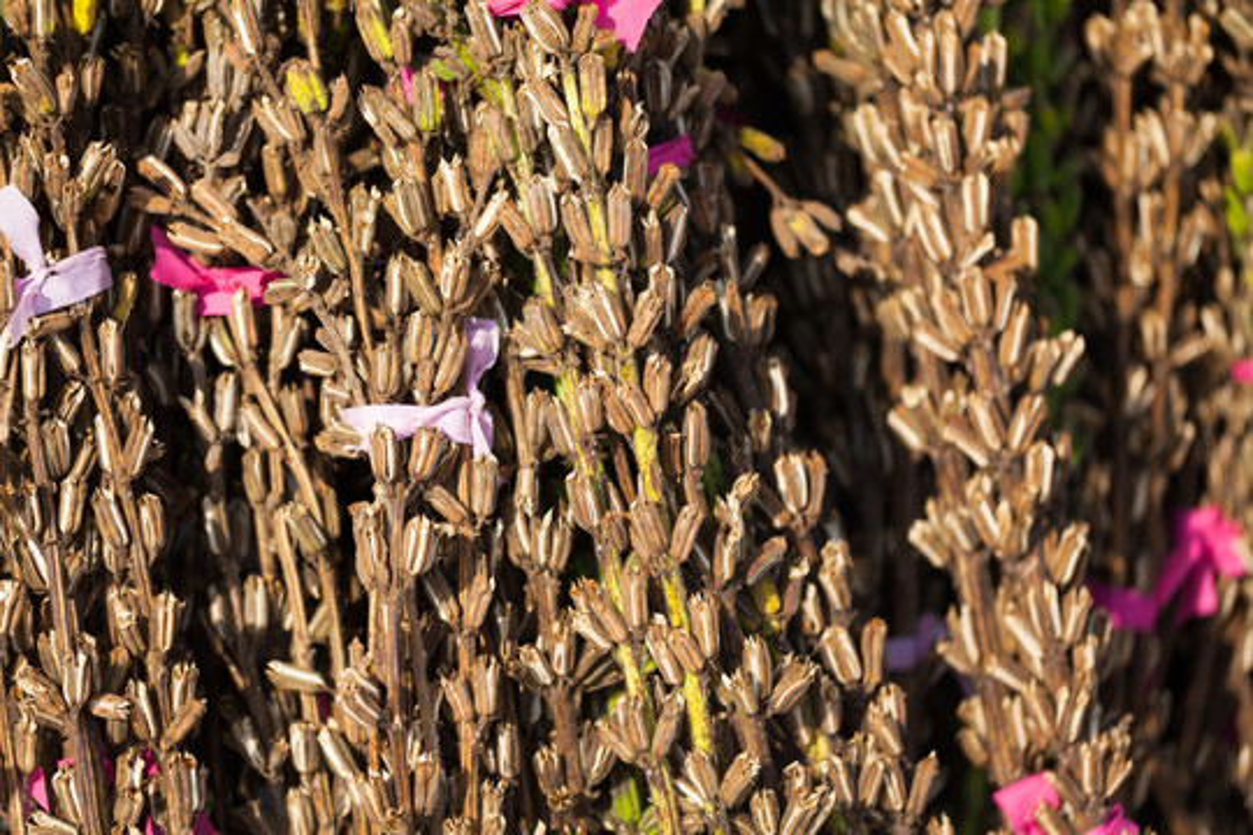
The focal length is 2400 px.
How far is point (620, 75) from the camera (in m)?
0.995
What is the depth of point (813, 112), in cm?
119.4
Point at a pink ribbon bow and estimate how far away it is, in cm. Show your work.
Location: (444, 414)
Edge pixels: (360, 448), (500, 349)
Size in the image = sqrt((500 - 360)^2 + (448 - 349)^2) = 171 px
Actual size: about 7.0 cm
Distance = focal length * actual size / size in the image = 2400 * 7.0 / 171 = 98.2 cm
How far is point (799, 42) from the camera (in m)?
1.197
